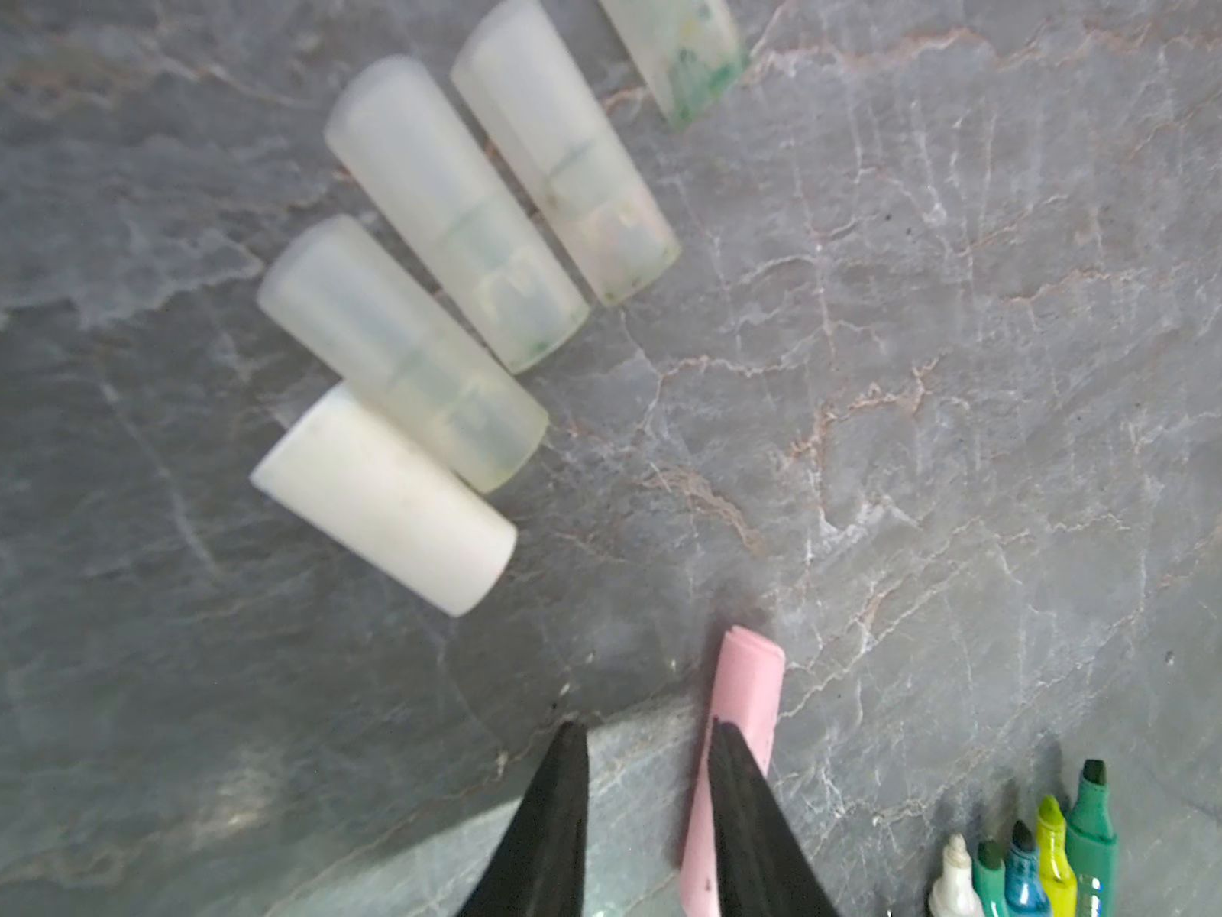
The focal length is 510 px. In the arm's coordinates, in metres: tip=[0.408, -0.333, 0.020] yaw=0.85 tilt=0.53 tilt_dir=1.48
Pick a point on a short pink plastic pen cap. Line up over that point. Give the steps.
Short pink plastic pen cap: pixel (746, 690)
Going straight down, the gripper lands at: (623, 719)
Gap right in the picture ≈ 0.024 m
Gap up in the picture ≈ 0.004 m
Picture right, in the arm's axes = (cos(yaw), sin(yaw)) = (cos(0.85), sin(0.85)) = (0.660, 0.751)
Picture up, in the arm's axes = (-sin(yaw), cos(yaw)) = (-0.751, 0.660)
Move = gap right × picture right + gap up × picture up = 0.024 × (0.660, 0.751) + 0.004 × (-0.751, 0.660) = (0.013, 0.021) m
Target = tip + move = (0.408, -0.333) + (0.013, 0.021) = (0.421, -0.312) m
Length of the move = √(0.013² + 0.021²) = 0.025 m
Lined up to begin with (within 0.02 m)? 0.025 ≥ 0.02, so no
